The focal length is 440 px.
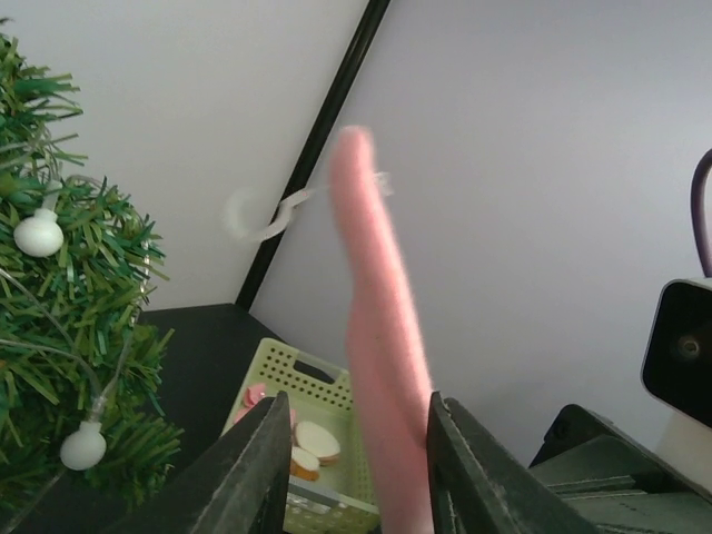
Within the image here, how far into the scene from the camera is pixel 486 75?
0.795 m

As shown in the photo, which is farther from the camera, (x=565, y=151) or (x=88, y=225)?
(x=565, y=151)

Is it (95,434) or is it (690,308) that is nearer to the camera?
(690,308)

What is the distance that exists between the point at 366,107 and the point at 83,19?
52.8 cm

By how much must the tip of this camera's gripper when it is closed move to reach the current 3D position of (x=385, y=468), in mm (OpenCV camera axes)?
(5, 12, 2)

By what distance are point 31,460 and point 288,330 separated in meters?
0.845

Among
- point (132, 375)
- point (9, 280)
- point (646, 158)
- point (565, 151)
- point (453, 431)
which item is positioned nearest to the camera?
point (453, 431)

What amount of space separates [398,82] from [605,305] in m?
0.569

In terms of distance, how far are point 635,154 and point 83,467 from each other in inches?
31.59

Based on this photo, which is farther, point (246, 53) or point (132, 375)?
point (246, 53)

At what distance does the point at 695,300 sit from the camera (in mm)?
135

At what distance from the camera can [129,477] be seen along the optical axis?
197 mm

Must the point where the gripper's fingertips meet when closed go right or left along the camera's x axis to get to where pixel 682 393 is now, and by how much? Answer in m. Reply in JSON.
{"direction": "right", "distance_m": 0.104}

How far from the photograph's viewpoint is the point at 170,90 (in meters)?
0.643

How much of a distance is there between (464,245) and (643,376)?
2.244 ft

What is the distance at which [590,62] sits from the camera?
0.714m

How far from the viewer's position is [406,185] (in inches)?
34.44

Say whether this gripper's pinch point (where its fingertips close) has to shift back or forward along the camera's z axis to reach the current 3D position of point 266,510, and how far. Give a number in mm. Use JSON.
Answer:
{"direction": "back", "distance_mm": 17}

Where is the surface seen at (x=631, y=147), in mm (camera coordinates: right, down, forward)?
(438, -198, 692)

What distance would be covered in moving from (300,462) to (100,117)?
54.4cm

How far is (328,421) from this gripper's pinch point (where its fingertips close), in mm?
681

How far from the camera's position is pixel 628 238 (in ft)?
2.293

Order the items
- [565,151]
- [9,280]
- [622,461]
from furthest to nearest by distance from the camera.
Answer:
[565,151], [9,280], [622,461]

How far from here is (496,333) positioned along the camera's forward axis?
0.797 metres

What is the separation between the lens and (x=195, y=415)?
611mm

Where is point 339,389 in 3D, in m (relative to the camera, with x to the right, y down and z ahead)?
(-0.032, 0.207, 0.757)

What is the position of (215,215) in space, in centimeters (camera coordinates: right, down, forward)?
(-27.8, -10.8, 84.8)
